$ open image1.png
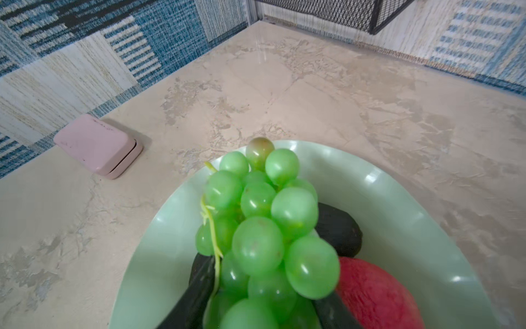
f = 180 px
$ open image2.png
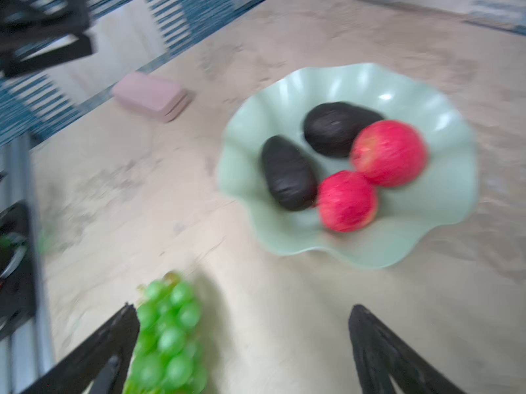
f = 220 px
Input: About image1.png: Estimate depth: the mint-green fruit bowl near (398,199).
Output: Its depth is about 133 millimeters.
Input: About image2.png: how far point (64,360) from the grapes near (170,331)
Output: I'd say 116 millimeters.
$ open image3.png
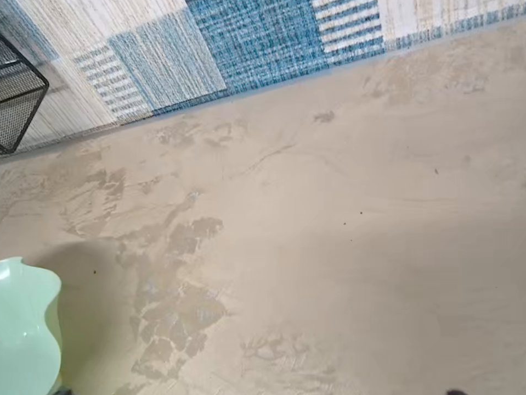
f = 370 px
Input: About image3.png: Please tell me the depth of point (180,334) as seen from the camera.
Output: Point (180,334) sits about 309 millimeters away.
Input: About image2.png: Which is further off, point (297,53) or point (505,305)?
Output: The farther one is point (297,53).
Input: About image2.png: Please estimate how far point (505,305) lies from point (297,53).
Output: Around 420 millimeters.
